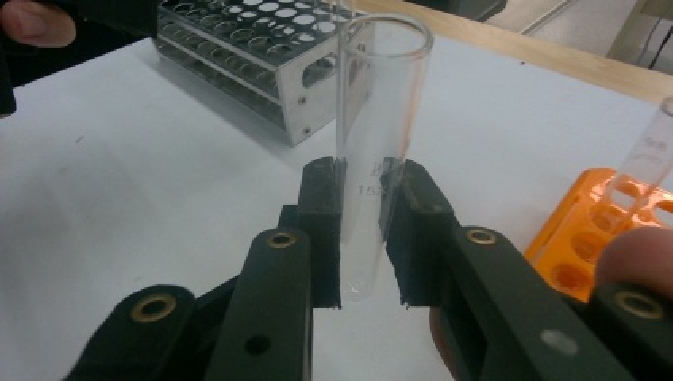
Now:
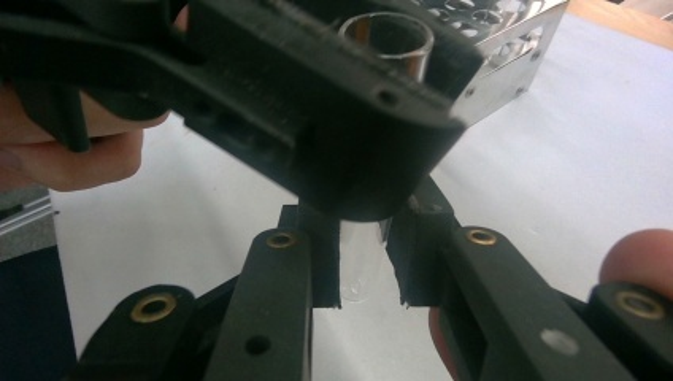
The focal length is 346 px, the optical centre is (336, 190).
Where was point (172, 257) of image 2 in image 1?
[40, 284]
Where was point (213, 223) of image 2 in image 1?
[83, 246]
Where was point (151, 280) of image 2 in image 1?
[17, 308]
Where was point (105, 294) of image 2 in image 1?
out of view
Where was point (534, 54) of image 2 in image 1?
hidden
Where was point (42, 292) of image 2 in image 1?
out of view
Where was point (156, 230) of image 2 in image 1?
[25, 263]
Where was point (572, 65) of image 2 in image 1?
hidden
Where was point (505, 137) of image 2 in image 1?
hidden
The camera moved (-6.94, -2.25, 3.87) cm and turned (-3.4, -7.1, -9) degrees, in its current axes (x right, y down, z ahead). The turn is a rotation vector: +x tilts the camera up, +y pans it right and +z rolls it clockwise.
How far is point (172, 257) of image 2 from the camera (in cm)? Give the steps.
In image 1: (40, 284)
Lens distortion: small
Without the rotation = (40, 284) rotated by (3.4, 7.1, 9) degrees = (102, 216)
Shift in x = 102 - 172 = -70 px
Pixels from centre = 102 - 336 = -234 px
Depth = (focal length · move right - pixels from centre · move ahead) / shift = (346 · (-6.94) - (-234) · 3.87) / (-70) = (-2401.24 - (-905.58)) / (-70) = -1495.66 / (-70) = 21.4 cm
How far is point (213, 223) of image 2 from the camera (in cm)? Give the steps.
In image 1: (83, 246)
Lens distortion: small
Without the rotation = (83, 246) rotated by (3.4, 7.1, 9) degrees = (141, 188)
Shift in x = 141 - 213 = -72 px
Pixels from centre = 141 - 336 = -195 px
Depth = (focal length · move right - pixels from centre · move ahead) / shift = (346 · (-6.94) - (-195) · 3.87) / (-72) = (-2401.24 - (-754.65)) / (-72) = -1646.59 / (-72) = 22.9 cm
